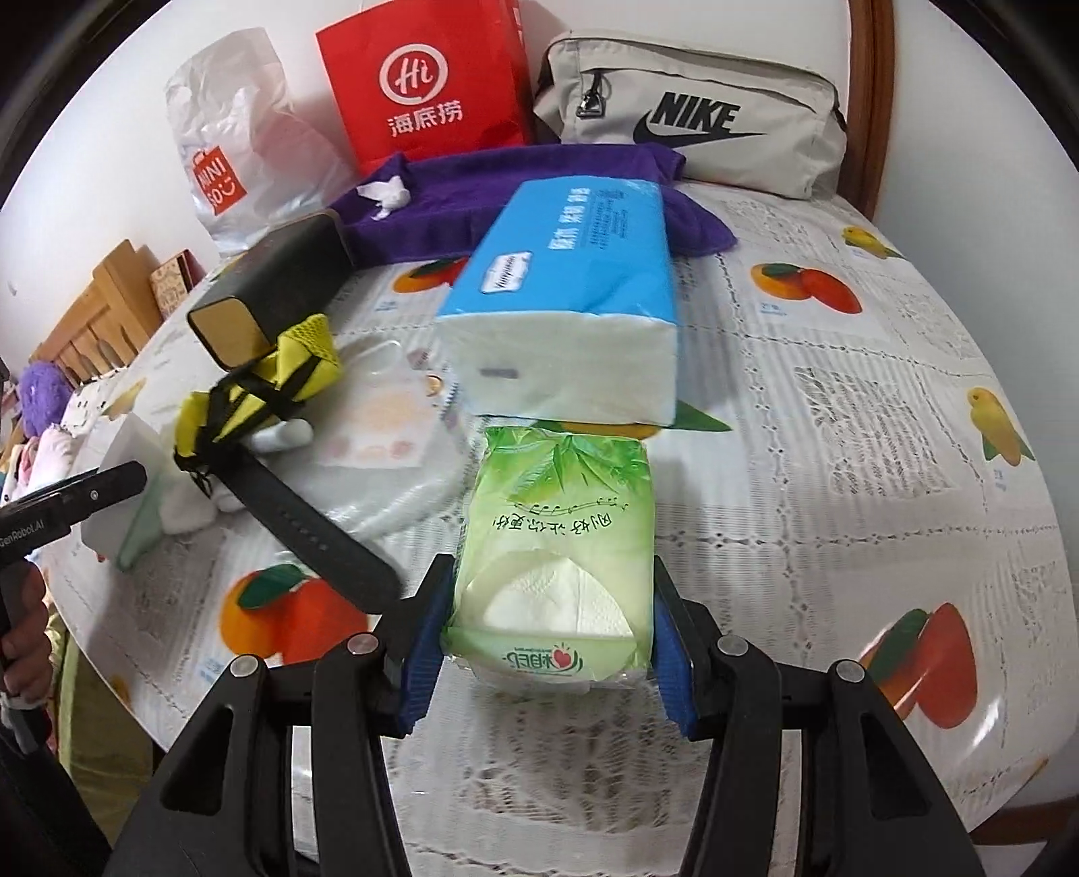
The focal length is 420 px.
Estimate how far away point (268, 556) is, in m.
0.151
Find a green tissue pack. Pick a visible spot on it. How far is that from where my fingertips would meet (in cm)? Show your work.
Where the fingertips would meet: at (552, 573), depth ≈ 12.9 cm
Green tissue pack: at (556, 540), depth ≈ 10.4 cm
Ahead = object depth − fingertip depth = 10.4 − 12.9 = -2.5 cm
Right of the fingertips ≈ 0.1 cm
Down from the fingertips ≈ -1.6 cm
Straight-line distance = √(ahead² + right² + down²) = √((-2.5)² + 0.1² + (-1.6)²) = 3.0 cm
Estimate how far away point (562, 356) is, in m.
0.147
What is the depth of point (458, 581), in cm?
10.3
